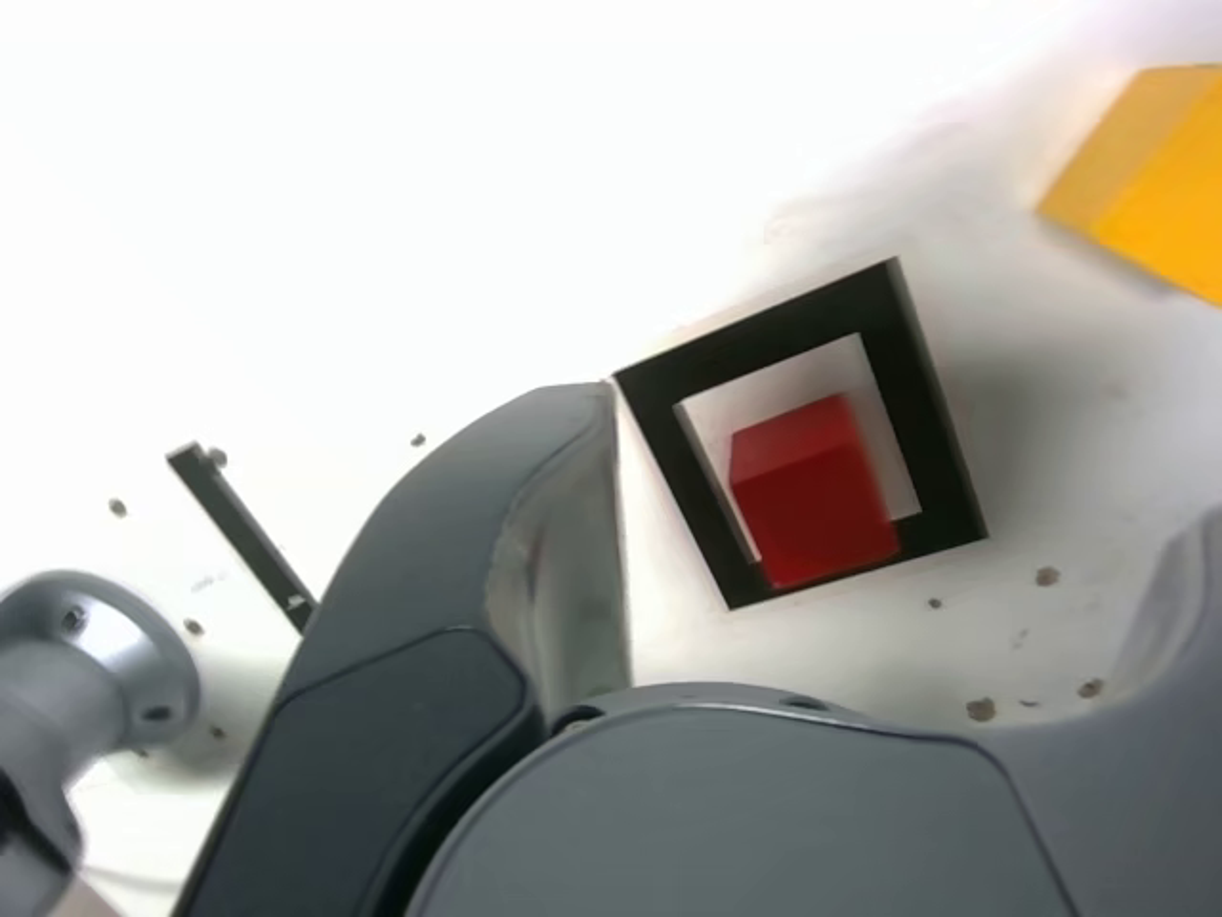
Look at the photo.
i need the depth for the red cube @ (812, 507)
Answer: Roughly 0.224 meters from the viewpoint.
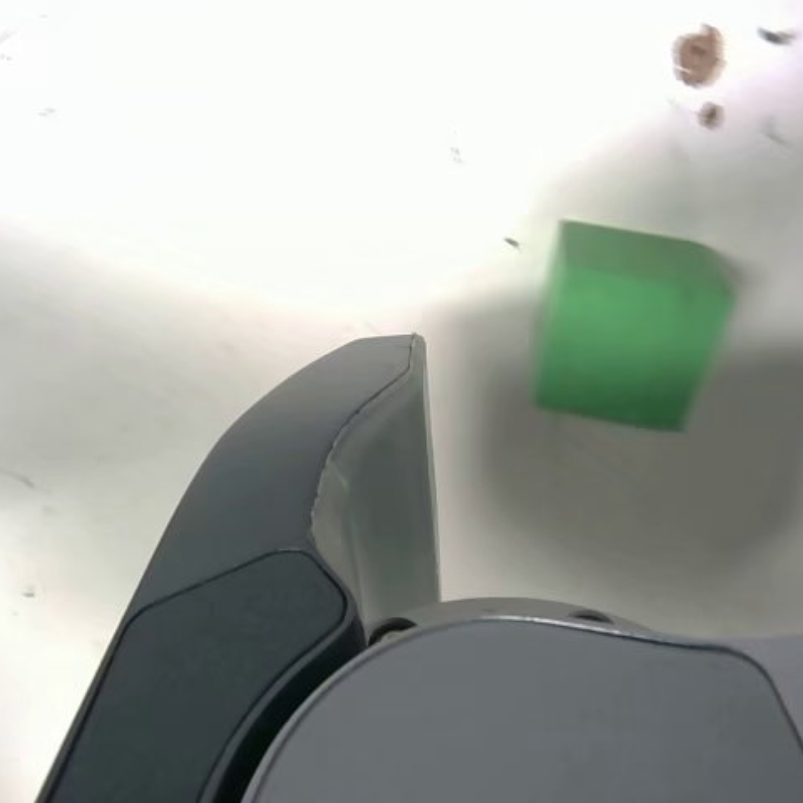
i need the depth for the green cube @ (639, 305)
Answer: Roughly 0.155 meters from the viewpoint.
